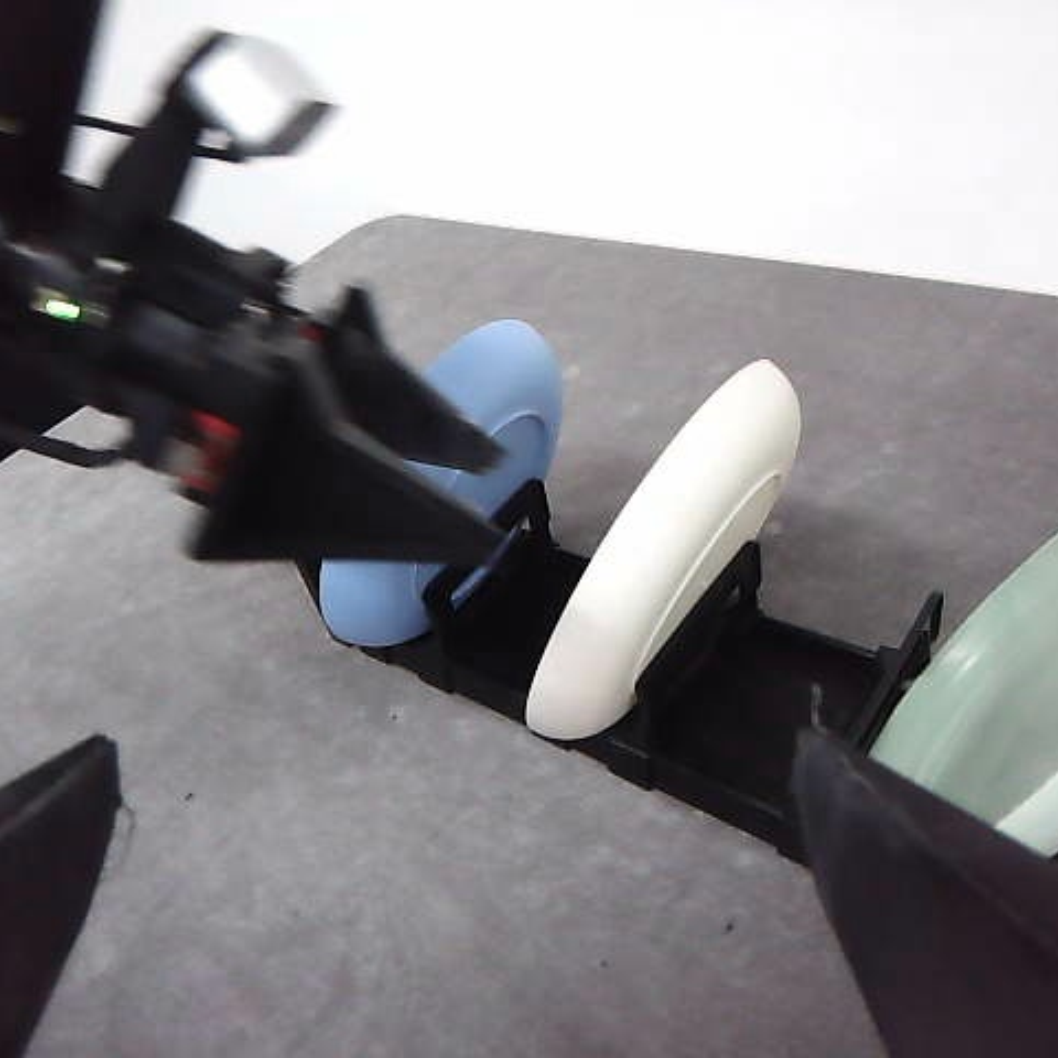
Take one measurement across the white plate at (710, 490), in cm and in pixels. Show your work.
Real span: about 18.4 cm
Edge pixels: (535, 731), (789, 384)
Apparent span = sqrt((789 - 535)^2 + (731 - 384)^2) = 430 px
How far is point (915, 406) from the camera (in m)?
0.652
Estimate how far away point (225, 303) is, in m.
0.315
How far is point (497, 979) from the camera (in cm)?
43.8
